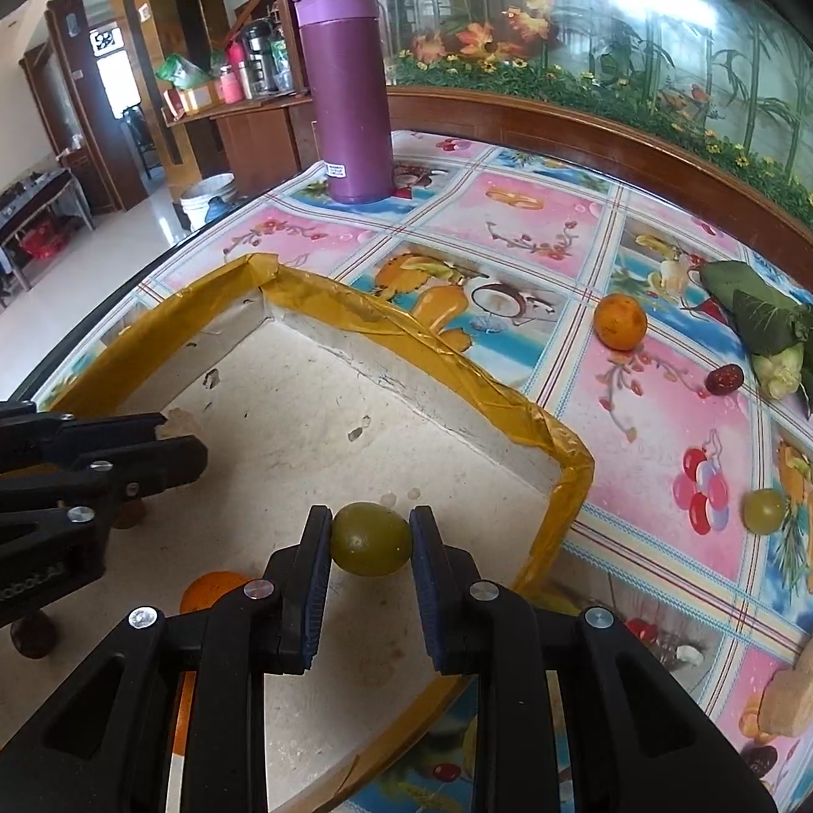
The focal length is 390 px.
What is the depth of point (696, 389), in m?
0.160
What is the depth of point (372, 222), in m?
0.279
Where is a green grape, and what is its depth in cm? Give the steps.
Location: (371, 540)
Edge pixels: (360, 501), (379, 577)
Apparent size = sqrt((379 - 360)^2 + (577 - 501)^2) = 78 px
True size: about 2.4 cm
Depth = focal length * true size / apparent size = 390 * 2.4 / 78 = 12.0 cm
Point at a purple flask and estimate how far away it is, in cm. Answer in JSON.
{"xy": [349, 100], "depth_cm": 22.9}
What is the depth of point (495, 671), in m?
0.053
